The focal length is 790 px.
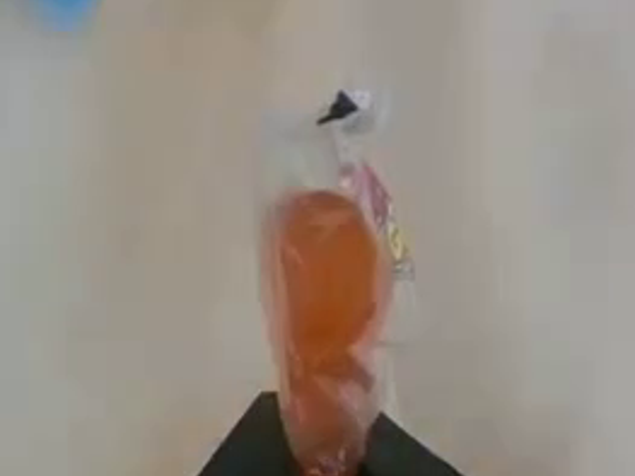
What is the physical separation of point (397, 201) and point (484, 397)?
4.7cm

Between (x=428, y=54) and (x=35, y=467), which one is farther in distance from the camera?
(x=428, y=54)

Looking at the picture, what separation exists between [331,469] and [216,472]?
0.046ft

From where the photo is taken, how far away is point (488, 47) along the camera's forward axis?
0.187 metres

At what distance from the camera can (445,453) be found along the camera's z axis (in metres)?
0.169

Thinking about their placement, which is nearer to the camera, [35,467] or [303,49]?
[35,467]

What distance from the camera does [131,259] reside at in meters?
0.176

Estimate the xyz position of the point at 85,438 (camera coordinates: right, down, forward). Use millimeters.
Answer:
(-51, 44, 167)

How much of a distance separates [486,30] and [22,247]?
4.60 inches

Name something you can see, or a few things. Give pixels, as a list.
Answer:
- orange clear-wrapped sweet [324, 324]

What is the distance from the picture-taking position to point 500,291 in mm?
176

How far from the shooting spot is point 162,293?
6.86 inches

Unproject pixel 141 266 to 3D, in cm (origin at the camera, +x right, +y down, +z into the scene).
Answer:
(-4.0, 0.7, 17.5)

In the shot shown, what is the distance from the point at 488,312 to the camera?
175 millimetres

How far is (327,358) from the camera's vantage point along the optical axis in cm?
8.8

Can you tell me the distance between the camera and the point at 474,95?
0.607 feet

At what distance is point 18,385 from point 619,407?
131mm
